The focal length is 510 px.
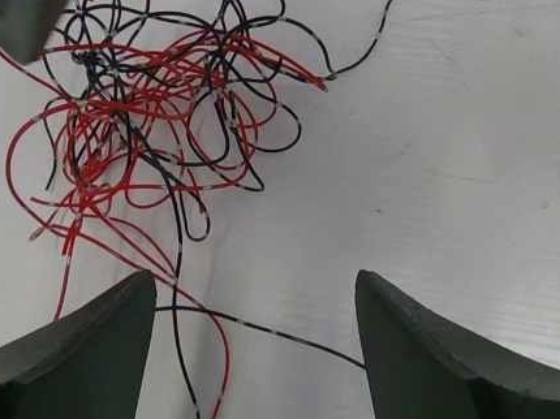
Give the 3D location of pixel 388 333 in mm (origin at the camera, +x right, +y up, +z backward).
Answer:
(23, -27, -113)

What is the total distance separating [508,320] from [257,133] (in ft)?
0.43

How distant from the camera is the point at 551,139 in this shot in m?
0.22

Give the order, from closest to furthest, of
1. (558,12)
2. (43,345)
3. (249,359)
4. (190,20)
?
(43,345), (249,359), (558,12), (190,20)

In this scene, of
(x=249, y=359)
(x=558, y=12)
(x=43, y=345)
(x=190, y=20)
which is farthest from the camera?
(x=190, y=20)

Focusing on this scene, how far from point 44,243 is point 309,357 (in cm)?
13.5

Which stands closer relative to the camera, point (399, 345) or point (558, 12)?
point (399, 345)

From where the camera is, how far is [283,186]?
22.8cm

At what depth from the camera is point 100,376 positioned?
97 millimetres

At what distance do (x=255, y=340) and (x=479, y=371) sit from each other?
5.62 inches

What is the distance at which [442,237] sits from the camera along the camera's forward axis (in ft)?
0.70

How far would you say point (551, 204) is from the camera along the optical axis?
21.2cm

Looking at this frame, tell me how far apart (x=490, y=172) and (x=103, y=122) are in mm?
171

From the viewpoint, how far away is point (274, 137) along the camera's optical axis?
23.4cm

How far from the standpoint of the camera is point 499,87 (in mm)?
228

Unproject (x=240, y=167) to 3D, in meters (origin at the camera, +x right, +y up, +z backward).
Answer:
(-0.020, 0.019, -0.233)

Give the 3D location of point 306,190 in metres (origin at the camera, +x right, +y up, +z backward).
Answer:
(0.010, 0.008, -0.226)

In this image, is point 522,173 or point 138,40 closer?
point 522,173

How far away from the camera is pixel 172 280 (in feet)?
0.73

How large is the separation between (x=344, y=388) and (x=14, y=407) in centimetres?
15.8

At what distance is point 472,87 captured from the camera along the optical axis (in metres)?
0.23

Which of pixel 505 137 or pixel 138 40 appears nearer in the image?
pixel 505 137

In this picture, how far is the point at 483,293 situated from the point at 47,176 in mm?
206
